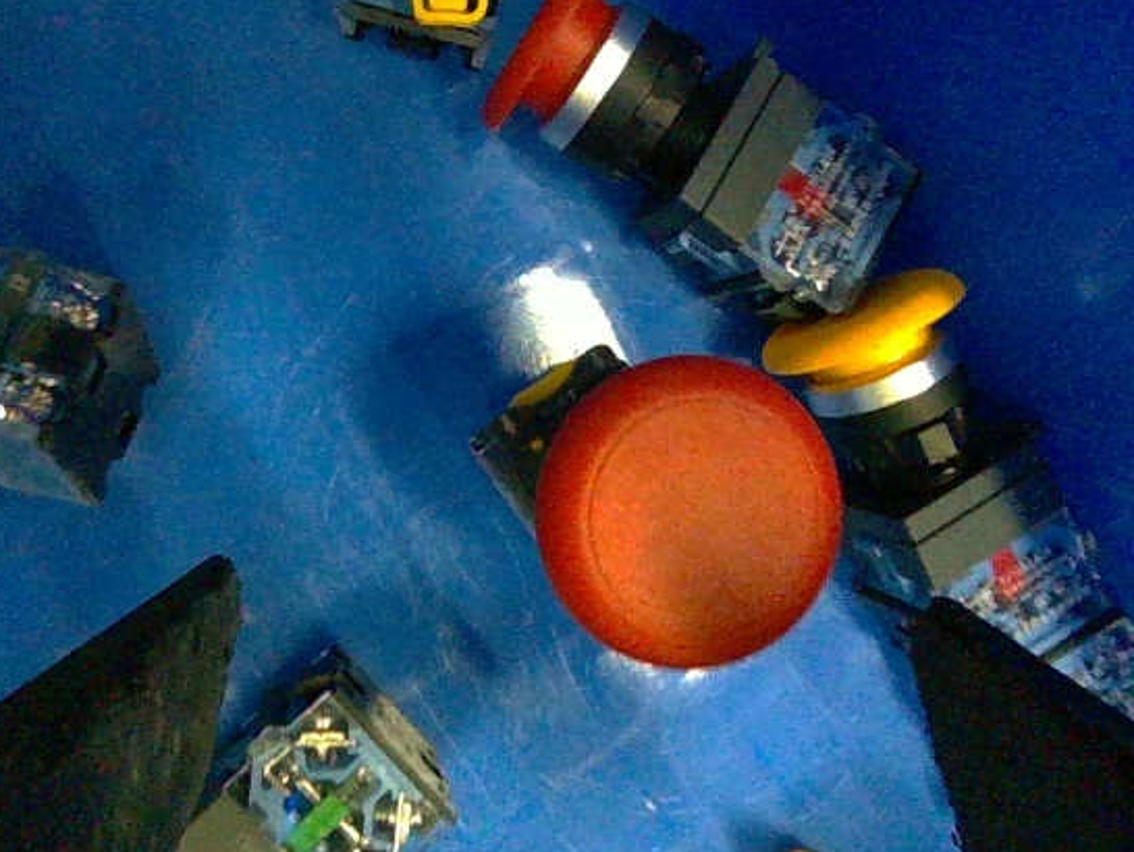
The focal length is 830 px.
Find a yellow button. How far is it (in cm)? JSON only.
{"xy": [867, 325], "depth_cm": 14.2}
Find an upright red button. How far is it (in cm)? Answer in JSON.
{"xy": [690, 508], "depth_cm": 9.1}
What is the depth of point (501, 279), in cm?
16.4
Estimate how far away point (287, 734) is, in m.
0.133
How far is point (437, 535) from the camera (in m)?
0.161
